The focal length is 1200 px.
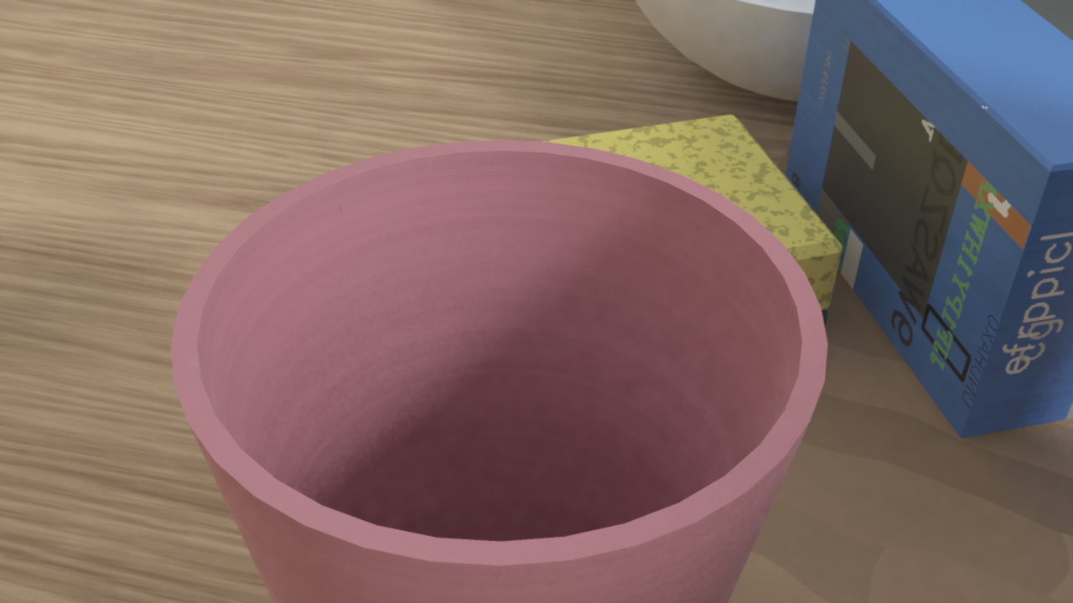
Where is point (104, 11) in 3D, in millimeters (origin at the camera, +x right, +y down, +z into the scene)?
(-142, -95, 393)

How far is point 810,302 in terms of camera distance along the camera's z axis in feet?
0.488

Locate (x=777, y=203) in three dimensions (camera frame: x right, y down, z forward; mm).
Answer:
(53, -22, 264)

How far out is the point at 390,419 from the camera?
19.2 cm

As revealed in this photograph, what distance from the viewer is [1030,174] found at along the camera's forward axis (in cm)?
20.8

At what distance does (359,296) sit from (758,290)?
0.059m

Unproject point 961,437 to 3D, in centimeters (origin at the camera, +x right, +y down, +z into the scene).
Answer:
(8.6, 2.8, 24.3)

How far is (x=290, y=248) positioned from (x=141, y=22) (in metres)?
0.254

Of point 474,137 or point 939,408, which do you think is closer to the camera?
point 939,408

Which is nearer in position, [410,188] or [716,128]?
[410,188]

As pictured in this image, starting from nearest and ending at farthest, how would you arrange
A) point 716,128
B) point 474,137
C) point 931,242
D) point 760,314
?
point 760,314, point 931,242, point 716,128, point 474,137

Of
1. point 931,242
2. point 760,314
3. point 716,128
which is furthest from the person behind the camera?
point 716,128

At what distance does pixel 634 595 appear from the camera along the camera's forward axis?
12.7 centimetres

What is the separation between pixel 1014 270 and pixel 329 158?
18.2cm

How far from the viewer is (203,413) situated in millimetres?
132

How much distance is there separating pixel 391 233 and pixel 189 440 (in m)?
0.089

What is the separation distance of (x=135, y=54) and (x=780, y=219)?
0.217 meters

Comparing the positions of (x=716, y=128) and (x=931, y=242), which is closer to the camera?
(x=931, y=242)

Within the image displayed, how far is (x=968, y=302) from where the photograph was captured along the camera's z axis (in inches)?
9.16

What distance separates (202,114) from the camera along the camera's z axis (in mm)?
342

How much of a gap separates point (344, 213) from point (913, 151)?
0.424 feet

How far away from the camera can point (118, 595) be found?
0.212m

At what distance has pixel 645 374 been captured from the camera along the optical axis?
0.185m
